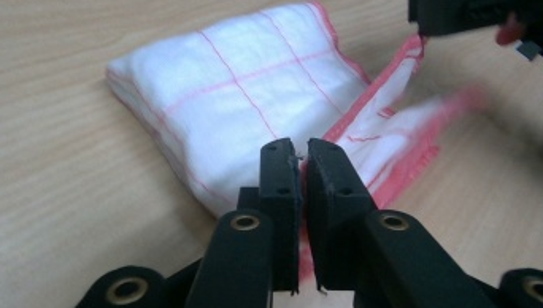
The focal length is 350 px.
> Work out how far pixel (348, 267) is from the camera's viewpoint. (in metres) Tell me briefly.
0.075 meters or so.
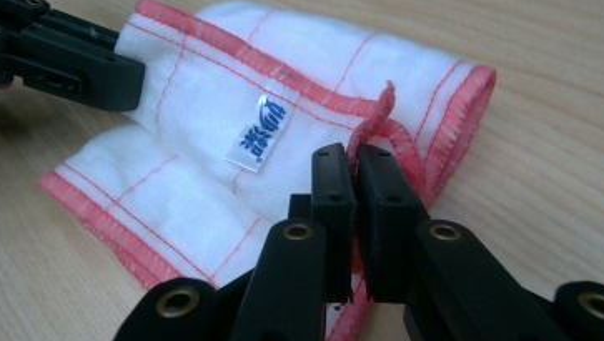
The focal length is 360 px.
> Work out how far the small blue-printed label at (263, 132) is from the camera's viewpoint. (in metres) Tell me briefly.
0.112 meters or so.
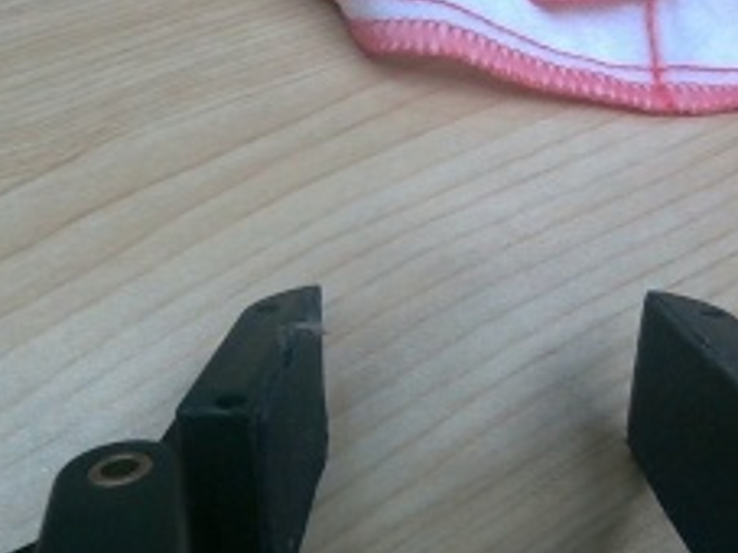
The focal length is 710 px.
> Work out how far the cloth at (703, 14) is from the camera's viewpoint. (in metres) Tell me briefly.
0.151 meters or so.
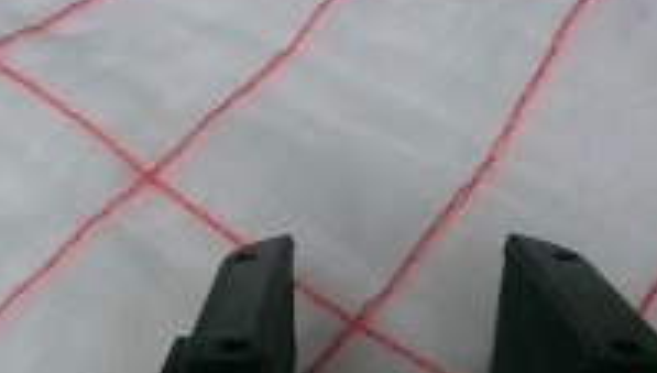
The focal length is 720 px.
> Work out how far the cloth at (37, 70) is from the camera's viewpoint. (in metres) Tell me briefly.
0.152 meters or so.
